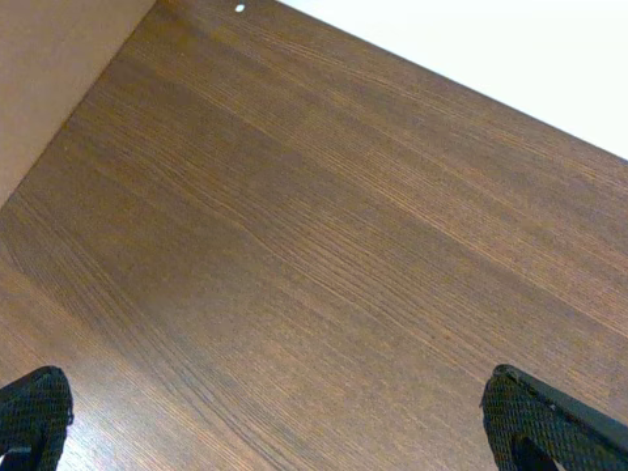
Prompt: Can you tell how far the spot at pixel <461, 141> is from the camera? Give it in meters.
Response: Approximately 0.441 m

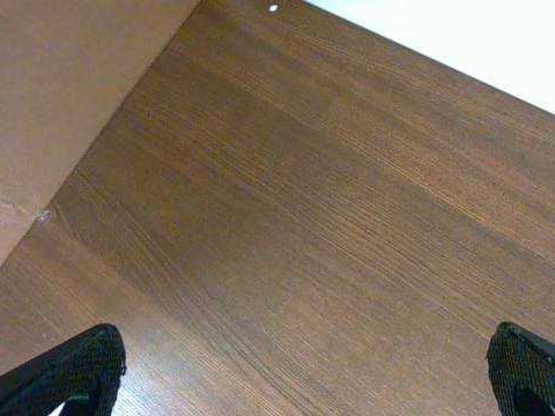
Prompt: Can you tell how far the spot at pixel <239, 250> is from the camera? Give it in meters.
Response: Approximately 0.444 m

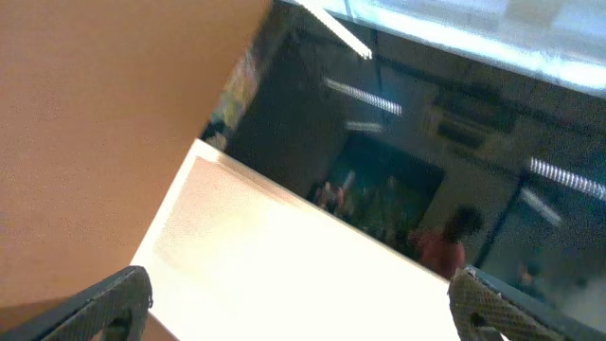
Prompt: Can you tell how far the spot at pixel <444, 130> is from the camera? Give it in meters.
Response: Approximately 1.036 m

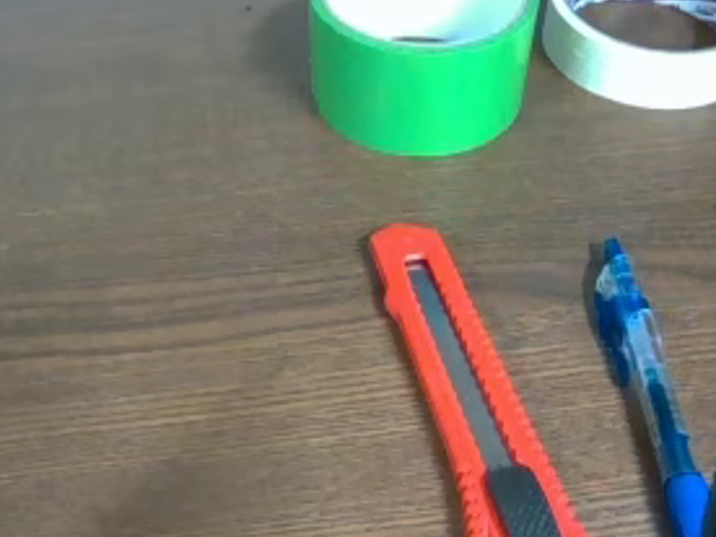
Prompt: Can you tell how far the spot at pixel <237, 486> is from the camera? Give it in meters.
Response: Approximately 0.242 m

